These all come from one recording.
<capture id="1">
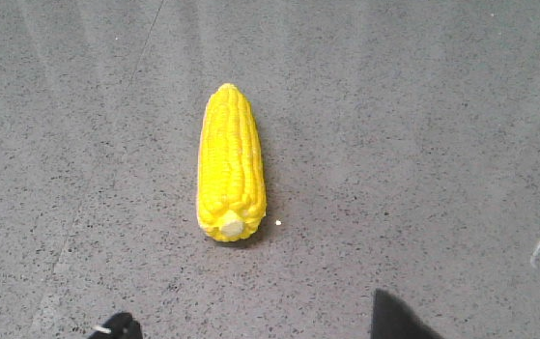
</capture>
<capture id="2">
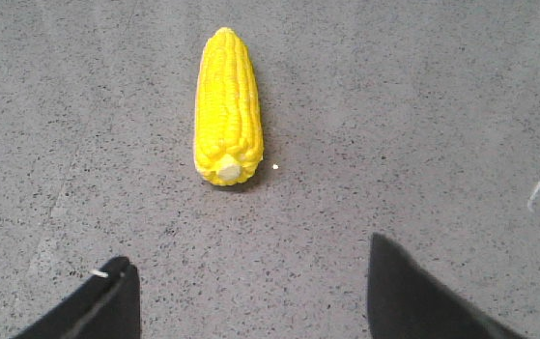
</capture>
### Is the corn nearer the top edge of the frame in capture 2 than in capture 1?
Yes

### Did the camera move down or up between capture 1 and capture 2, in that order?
Down

